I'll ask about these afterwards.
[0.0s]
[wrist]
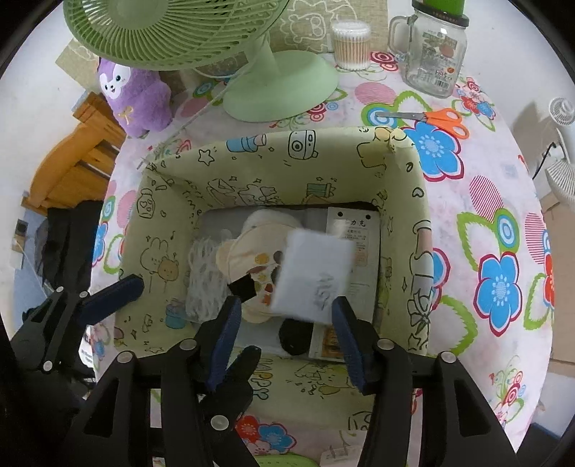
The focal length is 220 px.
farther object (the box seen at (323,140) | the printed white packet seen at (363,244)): The printed white packet.
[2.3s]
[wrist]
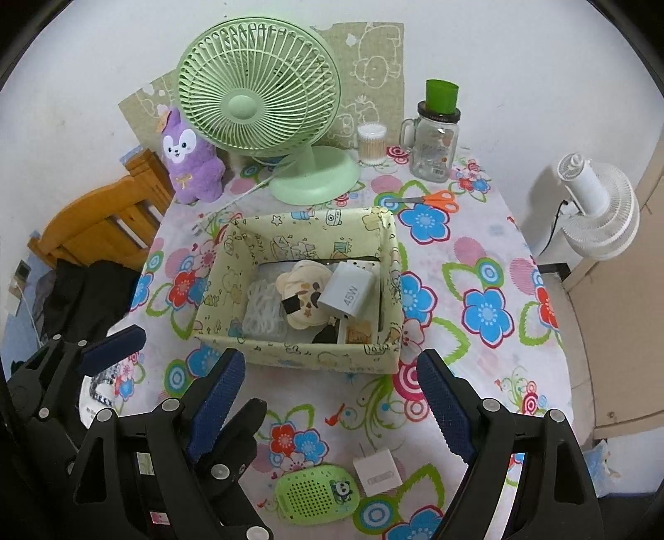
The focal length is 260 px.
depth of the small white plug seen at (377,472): 20.6 centimeters.
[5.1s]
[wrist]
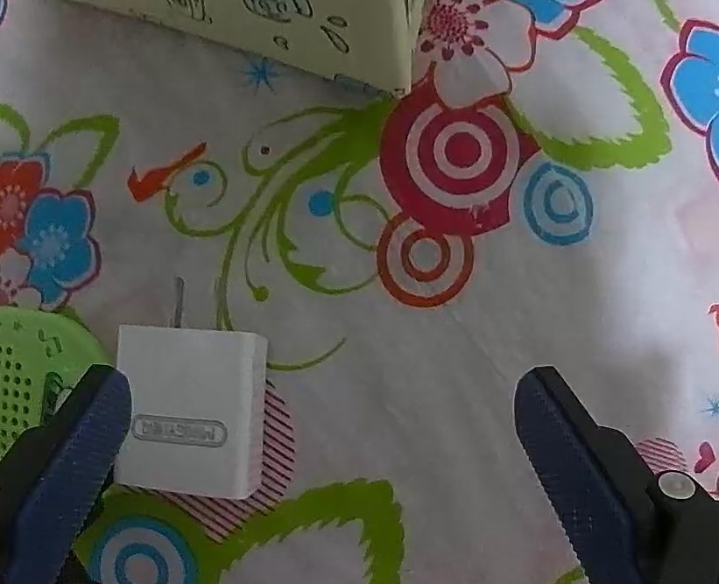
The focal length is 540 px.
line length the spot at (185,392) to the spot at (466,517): 9.1 centimeters.
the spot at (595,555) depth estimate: 7.8 centimeters.
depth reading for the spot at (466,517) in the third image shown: 15.3 centimeters.
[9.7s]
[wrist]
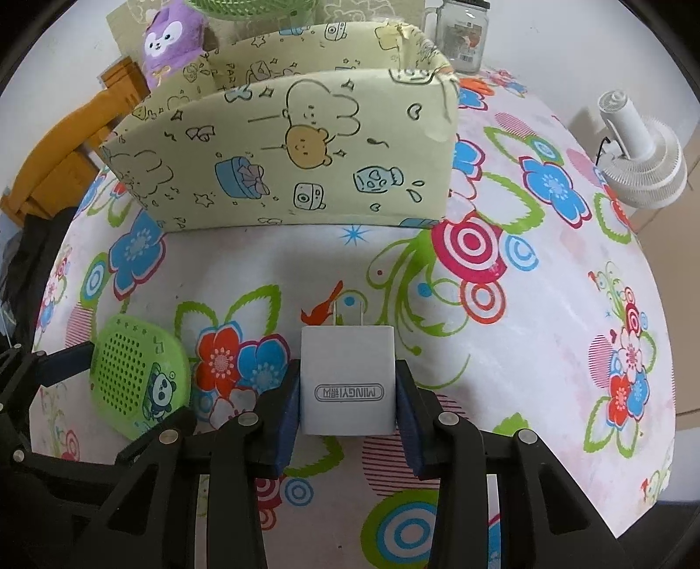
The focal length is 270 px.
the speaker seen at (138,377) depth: 11.6 centimeters.
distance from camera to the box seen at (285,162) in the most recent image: 11.3 centimeters.
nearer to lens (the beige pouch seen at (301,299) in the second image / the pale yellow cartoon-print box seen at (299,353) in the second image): The pale yellow cartoon-print box.
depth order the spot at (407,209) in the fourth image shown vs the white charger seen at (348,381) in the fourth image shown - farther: The spot at (407,209) in the fourth image shown.
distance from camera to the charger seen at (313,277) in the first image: 13.3 centimeters.
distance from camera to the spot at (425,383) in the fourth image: 12.9 centimeters.
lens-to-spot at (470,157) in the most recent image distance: 19.0 centimeters.
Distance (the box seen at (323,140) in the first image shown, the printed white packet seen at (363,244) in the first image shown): 8.6 centimeters.
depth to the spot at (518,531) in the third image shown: 15.1 centimeters.
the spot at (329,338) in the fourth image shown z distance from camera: 11.1 centimeters.
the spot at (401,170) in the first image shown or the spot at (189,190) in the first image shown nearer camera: The spot at (401,170) in the first image shown.
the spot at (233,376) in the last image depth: 13.7 centimeters.
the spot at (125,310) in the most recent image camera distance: 15.7 centimeters.
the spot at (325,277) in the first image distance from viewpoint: 13.2 centimeters.
